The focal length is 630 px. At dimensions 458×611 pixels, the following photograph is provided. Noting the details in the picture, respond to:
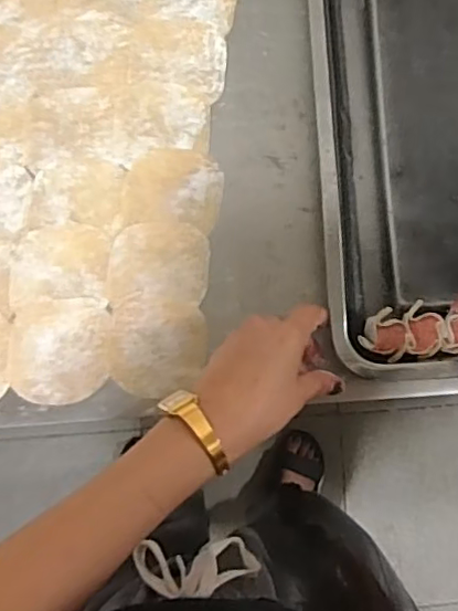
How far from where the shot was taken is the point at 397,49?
527 millimetres

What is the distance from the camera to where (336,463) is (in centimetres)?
124.5

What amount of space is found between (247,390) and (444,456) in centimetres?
98.7

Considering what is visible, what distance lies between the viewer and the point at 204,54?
541 millimetres

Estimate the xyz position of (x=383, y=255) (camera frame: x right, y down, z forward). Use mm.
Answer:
(130, -42, 507)

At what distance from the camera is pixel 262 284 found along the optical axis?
1.694 ft

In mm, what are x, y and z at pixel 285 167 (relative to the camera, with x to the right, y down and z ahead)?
(51, -116, 528)

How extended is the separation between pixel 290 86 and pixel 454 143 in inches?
5.80

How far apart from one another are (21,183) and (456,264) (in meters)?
0.356

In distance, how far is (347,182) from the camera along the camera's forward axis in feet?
1.688

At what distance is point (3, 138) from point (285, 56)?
0.236 meters

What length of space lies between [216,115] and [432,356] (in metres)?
0.265

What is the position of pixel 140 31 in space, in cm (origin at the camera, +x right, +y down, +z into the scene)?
(-6.7, -22.8, 54.6)

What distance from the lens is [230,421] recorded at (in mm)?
373

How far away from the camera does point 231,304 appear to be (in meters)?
0.514

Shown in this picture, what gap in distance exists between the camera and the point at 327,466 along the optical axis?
1.244m

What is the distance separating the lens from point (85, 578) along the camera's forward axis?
33.7 cm
